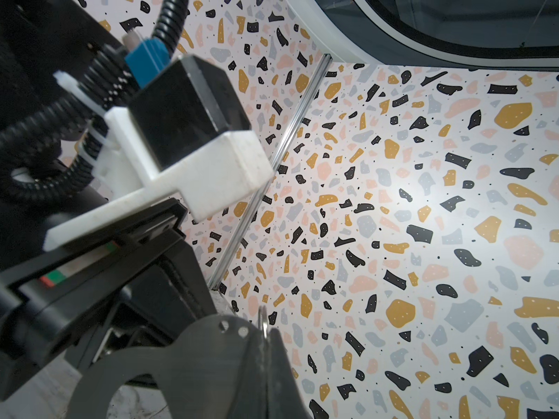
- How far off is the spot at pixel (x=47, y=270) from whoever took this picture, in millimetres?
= 81
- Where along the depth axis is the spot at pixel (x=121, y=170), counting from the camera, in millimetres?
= 94
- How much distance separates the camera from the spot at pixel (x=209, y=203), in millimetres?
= 78
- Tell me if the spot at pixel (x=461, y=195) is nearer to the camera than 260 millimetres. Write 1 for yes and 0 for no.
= 0
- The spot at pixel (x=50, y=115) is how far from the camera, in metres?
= 0.079
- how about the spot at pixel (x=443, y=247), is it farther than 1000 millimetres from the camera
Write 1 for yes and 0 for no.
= 0
